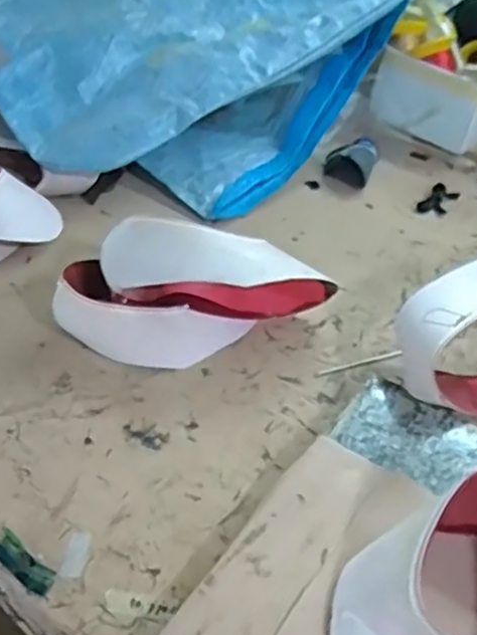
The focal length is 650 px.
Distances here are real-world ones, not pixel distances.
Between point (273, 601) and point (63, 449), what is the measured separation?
201 mm

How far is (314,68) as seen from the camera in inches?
33.21

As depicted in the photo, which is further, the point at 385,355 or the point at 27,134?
the point at 27,134

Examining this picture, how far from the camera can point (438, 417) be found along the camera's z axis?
21.10 inches

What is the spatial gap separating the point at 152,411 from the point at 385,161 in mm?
498

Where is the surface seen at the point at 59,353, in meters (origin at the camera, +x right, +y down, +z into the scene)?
(-0.160, 0.032, 0.585)

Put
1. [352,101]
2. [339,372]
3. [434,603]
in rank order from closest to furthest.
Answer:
[434,603] < [339,372] < [352,101]

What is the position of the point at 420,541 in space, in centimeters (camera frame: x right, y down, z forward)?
(11.2, 13.8, 40.4)

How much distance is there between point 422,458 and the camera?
50.6 centimetres

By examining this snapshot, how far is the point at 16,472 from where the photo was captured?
1.617 ft

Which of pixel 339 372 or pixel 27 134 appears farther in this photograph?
pixel 27 134

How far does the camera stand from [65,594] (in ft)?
1.403

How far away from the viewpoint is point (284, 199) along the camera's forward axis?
0.779 metres

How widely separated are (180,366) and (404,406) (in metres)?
0.195

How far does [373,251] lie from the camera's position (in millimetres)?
725

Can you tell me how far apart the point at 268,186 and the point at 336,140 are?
0.550 feet

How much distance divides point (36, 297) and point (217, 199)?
23.6cm

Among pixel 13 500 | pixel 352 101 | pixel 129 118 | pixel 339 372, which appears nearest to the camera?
pixel 13 500

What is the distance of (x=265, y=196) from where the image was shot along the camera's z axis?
2.538 ft

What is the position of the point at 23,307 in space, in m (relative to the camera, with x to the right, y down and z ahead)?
(-0.207, -0.009, 0.629)

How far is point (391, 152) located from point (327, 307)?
1.085ft

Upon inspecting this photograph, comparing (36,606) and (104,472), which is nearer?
(36,606)

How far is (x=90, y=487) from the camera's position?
488mm
